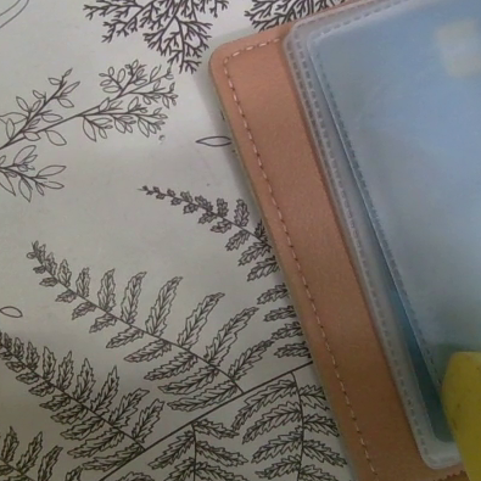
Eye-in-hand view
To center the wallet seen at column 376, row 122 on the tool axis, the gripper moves 0.037 m right and 0.044 m up.
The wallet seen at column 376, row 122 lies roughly 0.065 m from the fingertips.
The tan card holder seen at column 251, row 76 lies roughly 0.065 m from the fingertips.
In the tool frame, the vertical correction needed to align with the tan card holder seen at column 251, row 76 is 0.052 m up.
